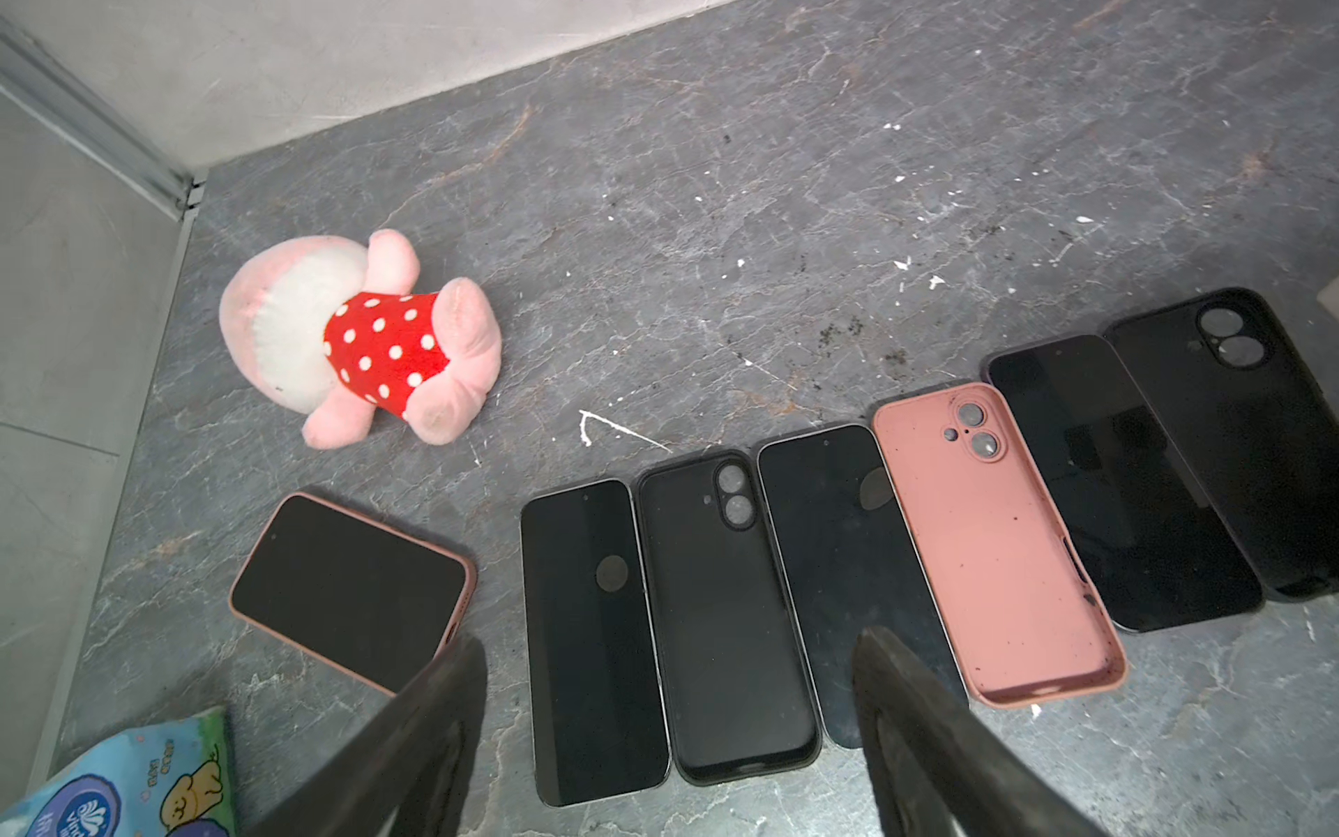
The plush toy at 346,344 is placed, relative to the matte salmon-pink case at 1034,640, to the left in this shot.
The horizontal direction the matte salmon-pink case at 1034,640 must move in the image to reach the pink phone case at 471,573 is left.
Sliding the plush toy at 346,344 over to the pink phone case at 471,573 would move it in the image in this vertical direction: down.
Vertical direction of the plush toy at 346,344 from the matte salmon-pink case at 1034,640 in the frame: up
